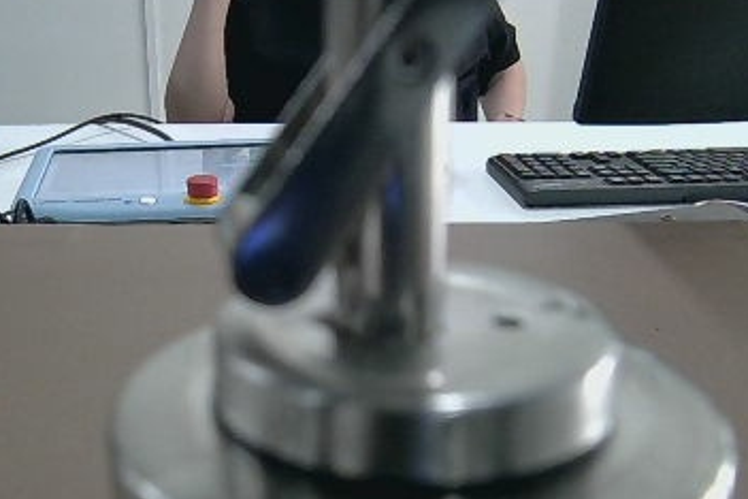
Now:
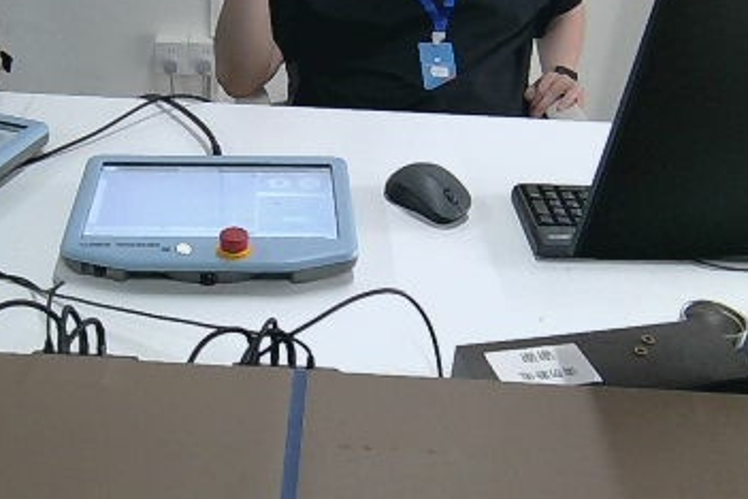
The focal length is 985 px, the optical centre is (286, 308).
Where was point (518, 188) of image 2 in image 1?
[493, 159]
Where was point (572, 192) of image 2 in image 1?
[550, 157]
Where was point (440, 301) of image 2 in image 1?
hidden
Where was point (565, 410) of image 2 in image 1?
[604, 237]
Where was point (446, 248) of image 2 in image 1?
hidden
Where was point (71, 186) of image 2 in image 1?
[19, 178]
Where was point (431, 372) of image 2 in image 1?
hidden
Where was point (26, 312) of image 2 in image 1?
out of view
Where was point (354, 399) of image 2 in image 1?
hidden
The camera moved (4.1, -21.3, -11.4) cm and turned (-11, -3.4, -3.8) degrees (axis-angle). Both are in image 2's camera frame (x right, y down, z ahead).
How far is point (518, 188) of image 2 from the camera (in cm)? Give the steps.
In image 1: (493, 159)
Lens distortion: small
Corrected for the turn = (493, 159) rotated by (11, 3.4, 3.8) degrees = (583, -29)
Parallax in y = -29 - 188 = -217 px
Pixels from centre = -29 - 308 = -337 px
Depth = (focal length * move down - pixels from centre * move ahead) / parallax = (985 * (-21.3) - (-337) * (-11.4)) / (-217) = (-20980.5 - 3841.8) / (-217) = -24822.3 / (-217) = 114.4 cm
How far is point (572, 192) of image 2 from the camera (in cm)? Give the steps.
In image 1: (550, 157)
Lens distortion: small
Corrected for the turn = (550, 157) rotated by (11, 3.4, 3.8) degrees = (645, -28)
Parallax in y = -28 - 192 = -220 px
Pixels from centre = -28 - 308 = -336 px
Depth = (focal length * move down - pixels from centre * move ahead) / parallax = (985 * (-21.3) - (-336) * (-11.4)) / (-220) = (-20980.5 - 3830.4) / (-220) = -24810.9 / (-220) = 112.8 cm
